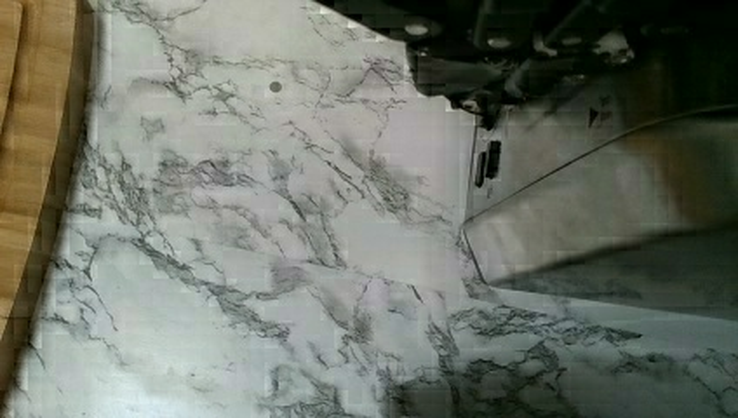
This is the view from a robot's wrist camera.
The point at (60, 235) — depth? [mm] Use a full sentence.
The point at (60, 235) has a depth from the camera of 258 millimeters.

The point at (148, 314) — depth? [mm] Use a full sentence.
The point at (148, 314) has a depth from the camera of 255 millimeters.

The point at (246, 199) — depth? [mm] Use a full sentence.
The point at (246, 199) has a depth from the camera of 271 millimeters.

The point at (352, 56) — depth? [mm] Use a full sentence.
The point at (352, 56) has a depth from the camera of 291 millimeters.

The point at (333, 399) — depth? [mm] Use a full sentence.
The point at (333, 399) has a depth from the camera of 257 millimeters.

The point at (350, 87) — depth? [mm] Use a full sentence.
The point at (350, 87) has a depth from the camera of 287 millimeters.

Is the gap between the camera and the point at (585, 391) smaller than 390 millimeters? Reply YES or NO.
YES

